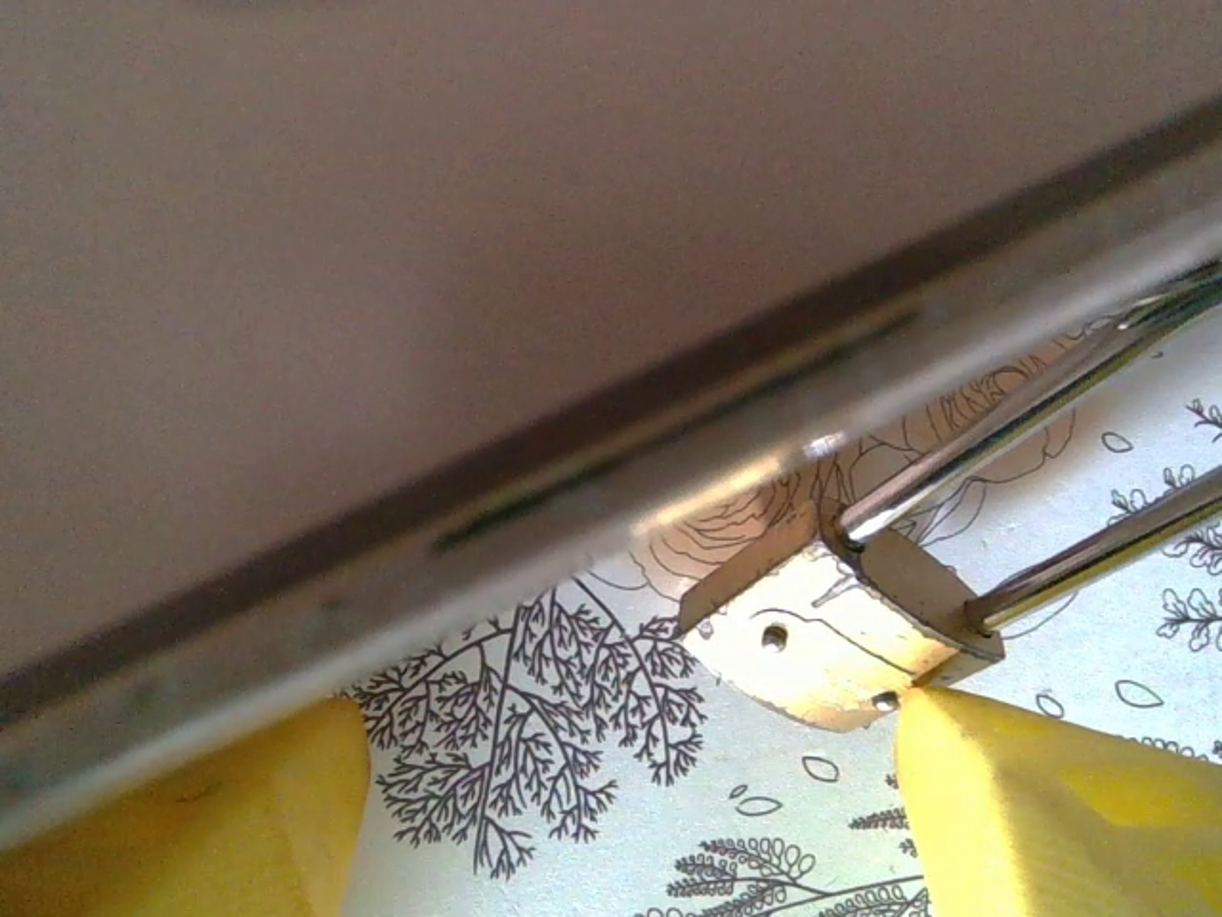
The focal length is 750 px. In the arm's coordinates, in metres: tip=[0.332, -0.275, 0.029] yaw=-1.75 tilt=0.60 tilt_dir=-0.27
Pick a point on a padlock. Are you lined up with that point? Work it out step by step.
Padlock: pixel (833, 616)
Spot straight below the gripper: (626, 713)
Gap right in the picture ≈ 0.023 m
Gap up in the picture ≈ 0.014 m
Picture right, in the arm's axes = (cos(yaw), sin(yaw)) = (cos(-1.75), sin(-1.75)) = (-0.178, -0.984)
Picture up, in the arm's axes = (-sin(yaw), cos(yaw)) = (0.984, -0.178)
Move = gap right × picture right + gap up × picture up = 0.023 × (-0.178, -0.984) + 0.014 × (0.984, -0.178) = (0.010, -0.025) m
Target = tip + move = (0.332, -0.275) + (0.010, -0.025) = (0.342, -0.300) m
Distance to move = √(0.010² + (-0.025)²) = 0.027 m
Lined up (within 0.02 m)? 0.027 ≥ 0.02, so no
